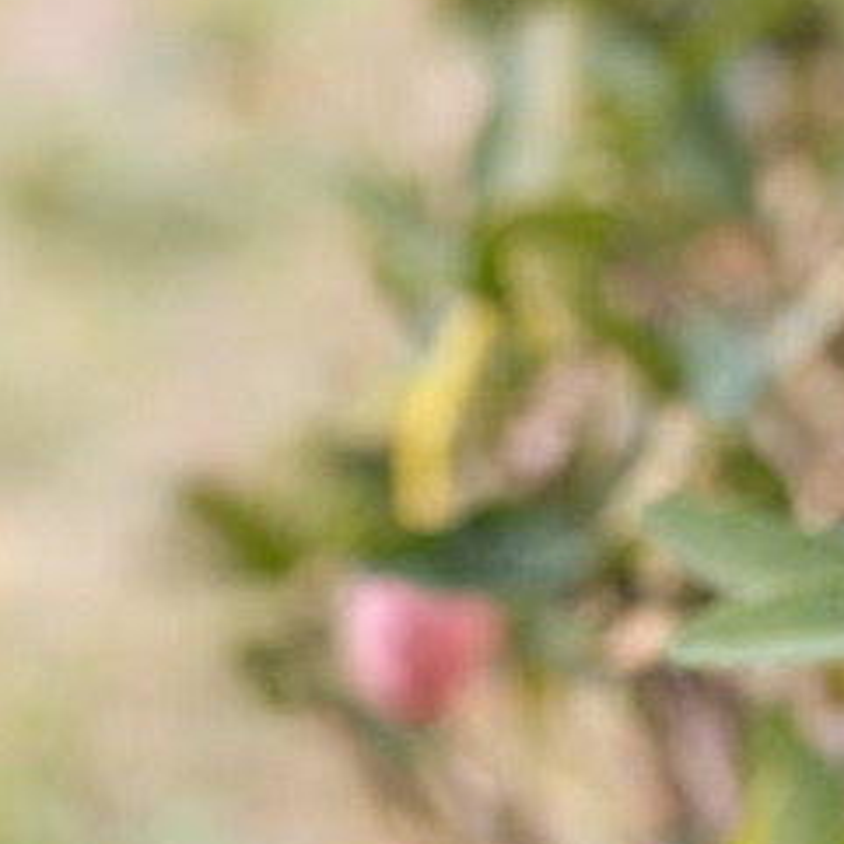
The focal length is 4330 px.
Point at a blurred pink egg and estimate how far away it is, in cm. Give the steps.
Position in the image: (414, 646)
Opposite edges: (337, 649), (502, 642)
Span in the image = √((502 - 337)² + (649 - 642)²) = 165 px
Real span ≈ 3.7 cm
Depth = focal length × real span / span in the image = 4330 × 3.7 / 165 = 97.1 cm
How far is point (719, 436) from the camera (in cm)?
88.4
